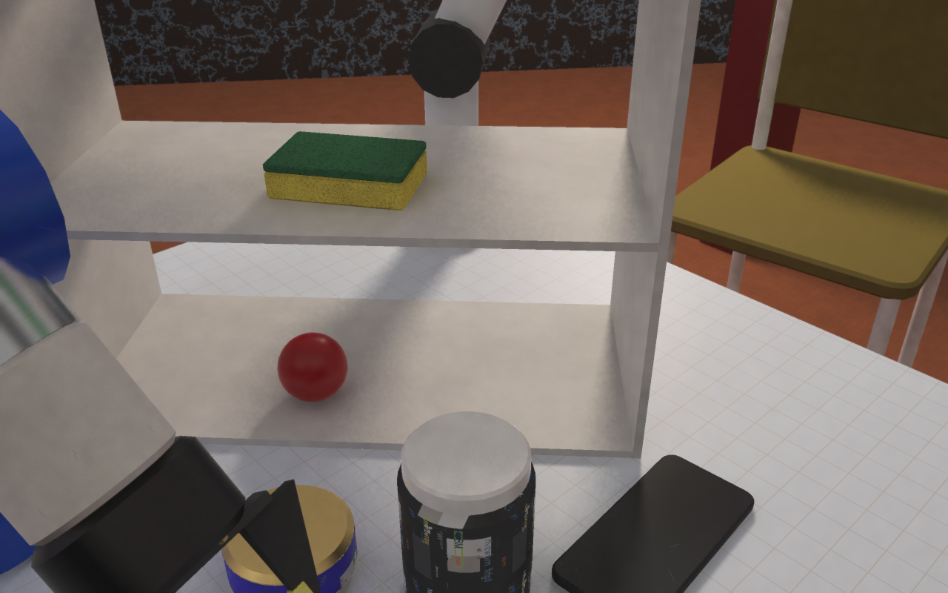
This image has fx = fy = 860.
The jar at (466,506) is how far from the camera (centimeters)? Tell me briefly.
In this image, the depth of the jar at (466,506) is roughly 46.8 cm.
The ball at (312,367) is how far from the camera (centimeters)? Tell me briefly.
In this image, the depth of the ball at (312,367) is roughly 67.2 cm.
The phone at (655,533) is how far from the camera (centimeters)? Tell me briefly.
In this image, the depth of the phone at (655,533) is roughly 58.2 cm.
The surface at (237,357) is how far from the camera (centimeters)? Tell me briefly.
In this image, the depth of the surface at (237,357) is roughly 76.0 cm.
